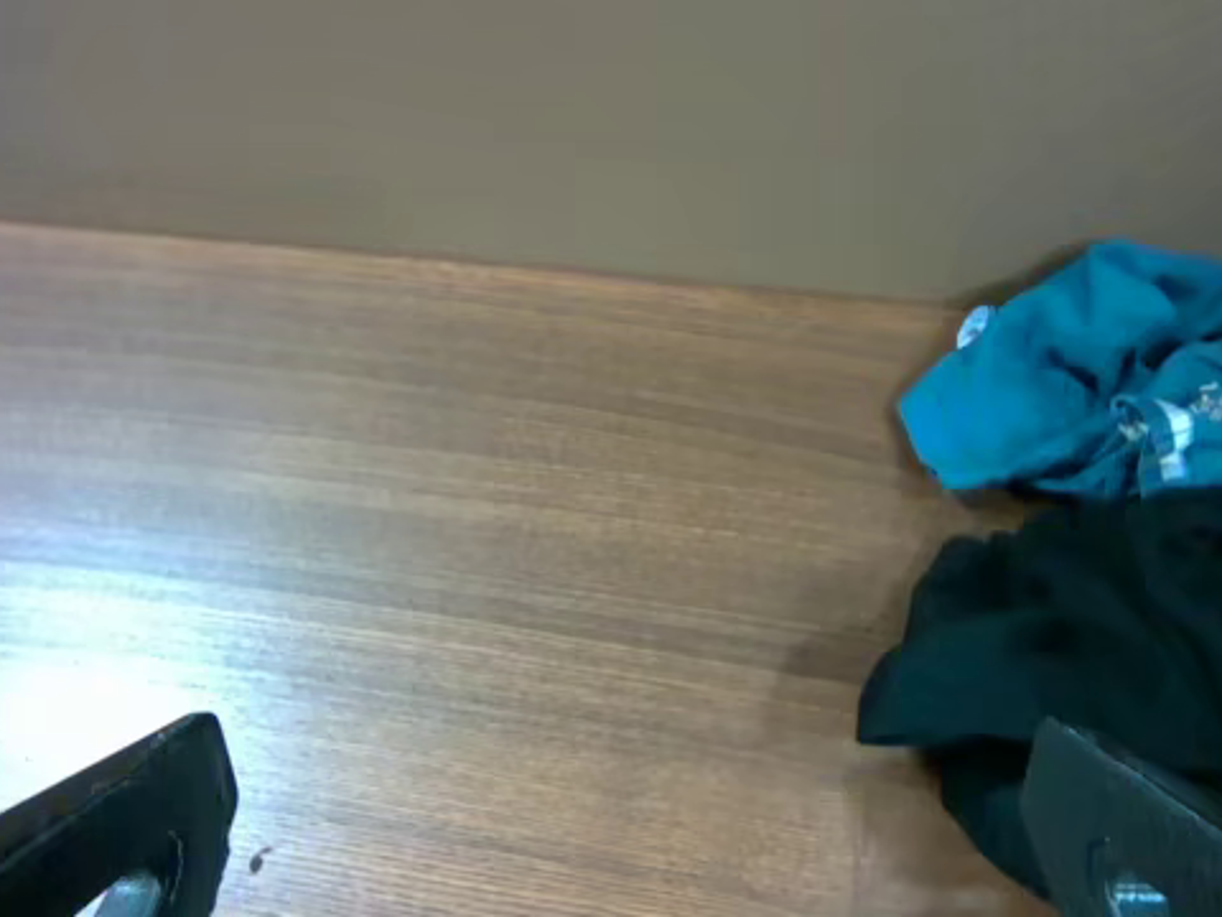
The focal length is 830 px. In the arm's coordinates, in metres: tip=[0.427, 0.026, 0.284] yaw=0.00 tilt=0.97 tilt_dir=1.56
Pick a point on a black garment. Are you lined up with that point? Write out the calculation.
Black garment: at (1207, 622)
Where the gripper would land if lowered straight down: (632, 897)
Error right in the picture ≈ 0.212 m
Error up in the picture ≈ 0.088 m
Picture right, in the arm's axes = (cos(yaw), sin(yaw)) = (cos(0.00), sin(0.00)) = (1.000, 0.000)
Picture up, in the arm's axes = (-sin(yaw), cos(yaw)) = (0.000, 1.000)
Move = error right * picture right + error up * picture up = 0.212 * (1.000, 0.000) + 0.088 * (0.000, 1.000) = (0.212, 0.088) m
Goal = tip + move = (0.427, 0.026) + (0.212, 0.088) = (0.639, 0.114) m
Length of the move = sqrt(0.212^2 + 0.088^2) = 0.230 m
Lined up (within 0.02 m)? 0.230 >= 0.02, so no
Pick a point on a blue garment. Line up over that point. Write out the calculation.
Blue garment: at (1111, 396)
Where the gripper would land if lowered straight down: (632, 897)
Error right in the picture ≈ 0.249 m
Error up in the picture ≈ 0.237 m
Picture right, in the arm's axes = (cos(yaw), sin(yaw)) = (cos(0.00), sin(0.00)) = (1.000, 0.000)
Picture up, in the arm's axes = (-sin(yaw), cos(yaw)) = (0.000, 1.000)
Move = error right * picture right + error up * picture up = 0.249 * (1.000, 0.000) + 0.237 * (0.000, 1.000) = (0.249, 0.237) m
Goal = tip + move = (0.427, 0.026) + (0.249, 0.237) = (0.676, 0.263) m
Length of the move = sqrt(0.249^2 + 0.237^2) = 0.344 m
Lined up before the move (within 0.02 m)? 0.344 >= 0.02, so no
